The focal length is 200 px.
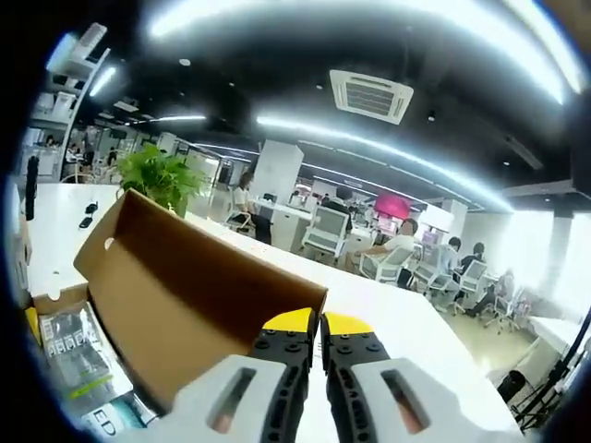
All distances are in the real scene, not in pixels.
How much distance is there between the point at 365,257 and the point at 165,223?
8.201 feet

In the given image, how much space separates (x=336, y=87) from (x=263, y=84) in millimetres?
1161

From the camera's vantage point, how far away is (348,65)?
1566 millimetres

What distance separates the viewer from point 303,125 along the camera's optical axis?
11.506 feet

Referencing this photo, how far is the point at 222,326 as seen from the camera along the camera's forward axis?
0.456 feet

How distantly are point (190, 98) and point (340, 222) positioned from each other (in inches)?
148.60

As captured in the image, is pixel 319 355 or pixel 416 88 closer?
pixel 319 355

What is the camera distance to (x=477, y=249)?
252.8 cm

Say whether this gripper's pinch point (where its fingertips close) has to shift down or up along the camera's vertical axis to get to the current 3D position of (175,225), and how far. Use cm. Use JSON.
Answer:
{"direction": "up", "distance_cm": 5.5}

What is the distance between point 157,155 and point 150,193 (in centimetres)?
12.8

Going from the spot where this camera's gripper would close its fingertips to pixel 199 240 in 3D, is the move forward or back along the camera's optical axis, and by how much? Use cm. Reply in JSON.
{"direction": "forward", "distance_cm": 2.2}

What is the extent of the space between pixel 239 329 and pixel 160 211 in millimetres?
146

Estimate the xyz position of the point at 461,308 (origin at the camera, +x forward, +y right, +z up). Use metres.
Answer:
(2.688, 2.929, -1.639)

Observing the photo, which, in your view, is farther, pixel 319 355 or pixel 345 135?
pixel 345 135

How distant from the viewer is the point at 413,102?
1807 millimetres

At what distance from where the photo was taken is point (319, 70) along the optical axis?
1786 millimetres

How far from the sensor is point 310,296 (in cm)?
13.0

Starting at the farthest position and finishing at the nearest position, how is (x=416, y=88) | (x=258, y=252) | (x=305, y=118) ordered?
(x=305, y=118) > (x=416, y=88) > (x=258, y=252)

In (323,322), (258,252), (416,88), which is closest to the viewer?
(323,322)

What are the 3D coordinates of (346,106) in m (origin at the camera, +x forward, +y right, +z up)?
(2.337, 0.501, 1.658)

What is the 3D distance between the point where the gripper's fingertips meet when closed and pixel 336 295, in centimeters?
54.9

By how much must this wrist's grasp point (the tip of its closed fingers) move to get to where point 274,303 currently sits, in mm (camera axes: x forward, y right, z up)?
(10, -39, -4)

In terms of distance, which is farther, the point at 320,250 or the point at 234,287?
the point at 320,250

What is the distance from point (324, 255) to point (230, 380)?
255.5 cm

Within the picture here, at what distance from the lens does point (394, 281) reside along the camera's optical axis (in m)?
2.381

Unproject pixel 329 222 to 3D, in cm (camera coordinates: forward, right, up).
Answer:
(245.6, 23.1, 2.4)

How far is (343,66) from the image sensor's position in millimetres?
1609
